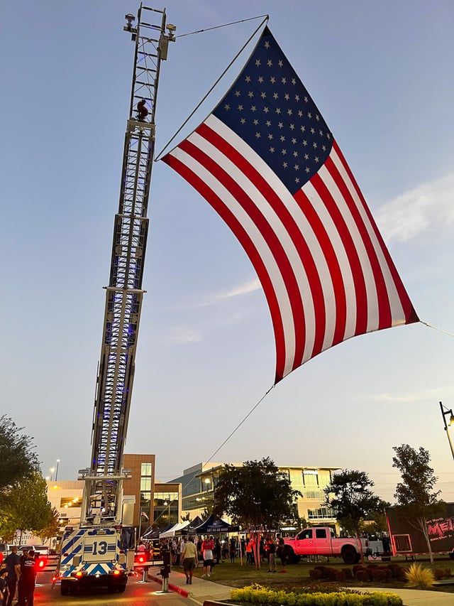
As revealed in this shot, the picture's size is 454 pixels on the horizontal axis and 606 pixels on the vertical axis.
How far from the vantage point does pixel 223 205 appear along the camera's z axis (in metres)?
9.01

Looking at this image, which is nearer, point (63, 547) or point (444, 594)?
point (444, 594)

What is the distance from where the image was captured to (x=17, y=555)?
13.2 m

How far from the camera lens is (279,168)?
29.5 ft

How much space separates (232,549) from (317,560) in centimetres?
689

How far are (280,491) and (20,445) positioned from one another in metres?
17.7

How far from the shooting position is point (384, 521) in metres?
71.8

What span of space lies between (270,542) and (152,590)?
12.3 metres

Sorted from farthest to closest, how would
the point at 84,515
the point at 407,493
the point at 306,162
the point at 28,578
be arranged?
the point at 407,493 > the point at 84,515 > the point at 28,578 > the point at 306,162

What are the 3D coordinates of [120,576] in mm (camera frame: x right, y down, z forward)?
(-3558, 9163, 16062)

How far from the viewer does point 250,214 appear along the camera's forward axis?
9.07m

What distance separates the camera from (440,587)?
45.5 ft

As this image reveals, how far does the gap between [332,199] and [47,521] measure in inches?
2609

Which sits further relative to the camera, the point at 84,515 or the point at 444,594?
the point at 84,515

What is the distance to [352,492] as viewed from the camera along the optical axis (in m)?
33.1

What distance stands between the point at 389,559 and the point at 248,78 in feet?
96.2

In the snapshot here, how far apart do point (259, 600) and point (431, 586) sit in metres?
5.80

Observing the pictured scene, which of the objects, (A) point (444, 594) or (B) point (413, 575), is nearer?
(A) point (444, 594)

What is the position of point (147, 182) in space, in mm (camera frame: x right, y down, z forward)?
(-2717, -4105, 16297)

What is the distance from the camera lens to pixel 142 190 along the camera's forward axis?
16.5m

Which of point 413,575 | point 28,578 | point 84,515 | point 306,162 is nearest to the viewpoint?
point 306,162

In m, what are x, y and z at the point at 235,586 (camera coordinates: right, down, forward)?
(0.31, 9.76, 16.52)

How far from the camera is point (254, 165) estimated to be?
29.2 ft
